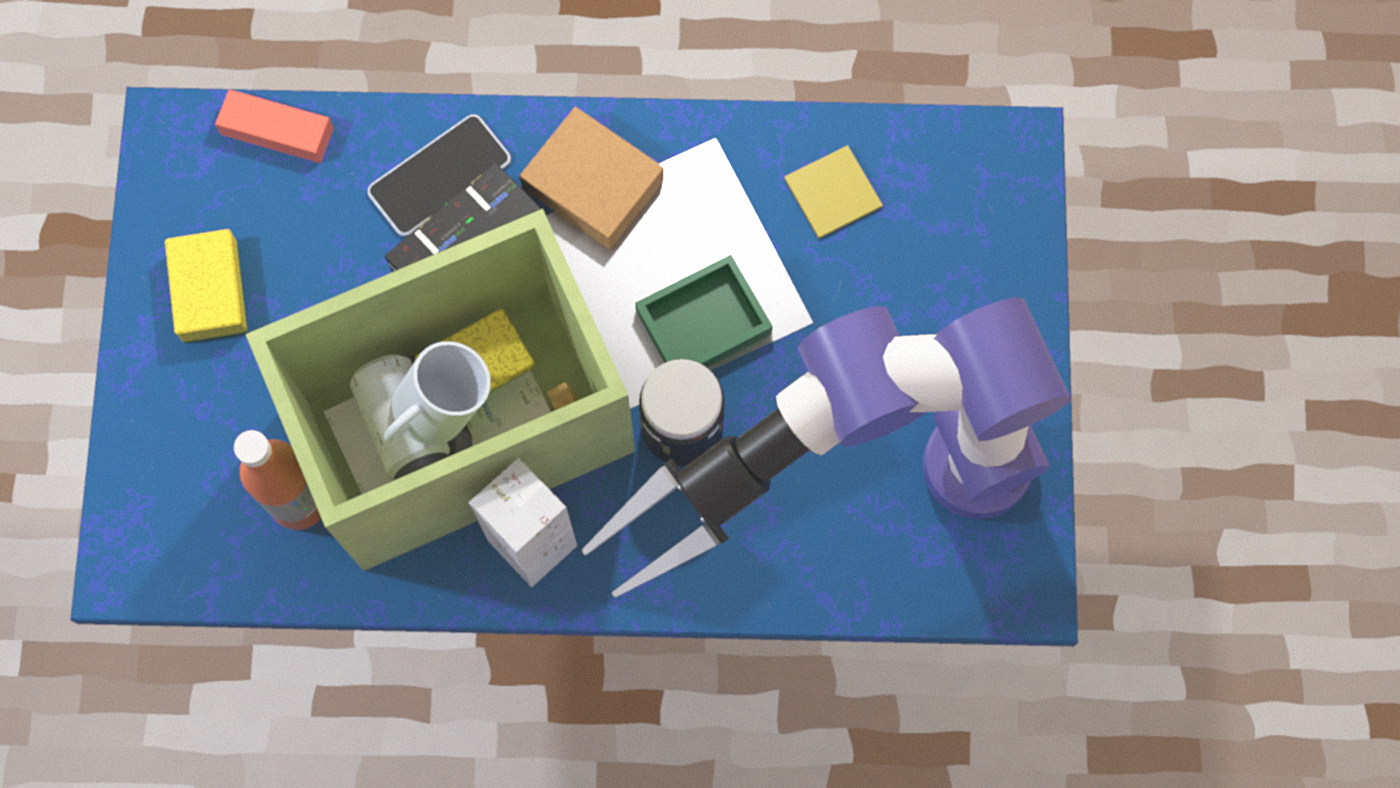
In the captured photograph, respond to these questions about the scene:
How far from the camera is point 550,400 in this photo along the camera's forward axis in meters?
2.085

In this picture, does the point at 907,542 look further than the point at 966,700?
No

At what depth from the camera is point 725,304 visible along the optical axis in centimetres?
211.4

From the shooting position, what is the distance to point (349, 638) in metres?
2.955

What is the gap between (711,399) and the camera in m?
1.969

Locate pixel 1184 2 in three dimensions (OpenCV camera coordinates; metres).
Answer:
(0.775, -0.626, 3.230)

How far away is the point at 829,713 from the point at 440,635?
1.899 ft

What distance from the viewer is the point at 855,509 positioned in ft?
6.757

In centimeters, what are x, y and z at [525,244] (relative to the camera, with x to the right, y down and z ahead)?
(-16.7, -14.3, 193.6)

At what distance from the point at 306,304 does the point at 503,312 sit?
0.234 m

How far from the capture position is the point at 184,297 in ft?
6.818

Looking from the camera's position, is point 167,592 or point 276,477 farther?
point 167,592

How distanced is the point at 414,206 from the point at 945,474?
0.625 m

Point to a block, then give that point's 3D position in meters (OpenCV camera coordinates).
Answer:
(274, 126), at (-0.450, -0.283, 2.137)

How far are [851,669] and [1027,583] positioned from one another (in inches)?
36.85

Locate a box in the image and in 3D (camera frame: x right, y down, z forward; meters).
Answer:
(592,177), at (-0.113, -0.227, 2.115)

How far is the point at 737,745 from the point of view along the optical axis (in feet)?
9.566

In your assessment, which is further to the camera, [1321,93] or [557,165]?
[1321,93]

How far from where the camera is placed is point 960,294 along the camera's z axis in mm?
2121
